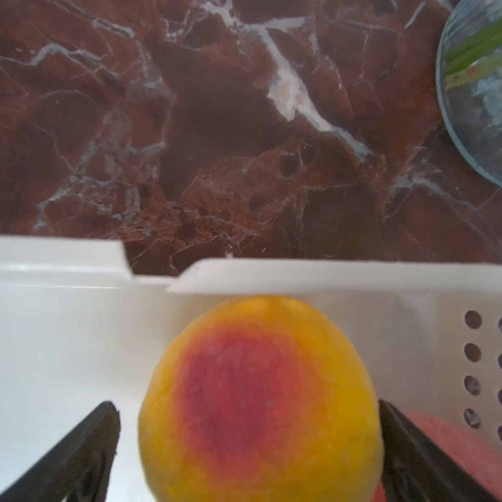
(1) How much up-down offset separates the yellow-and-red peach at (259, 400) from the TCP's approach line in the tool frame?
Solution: up by 25 mm
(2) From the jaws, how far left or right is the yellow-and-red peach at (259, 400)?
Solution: right by 4 mm
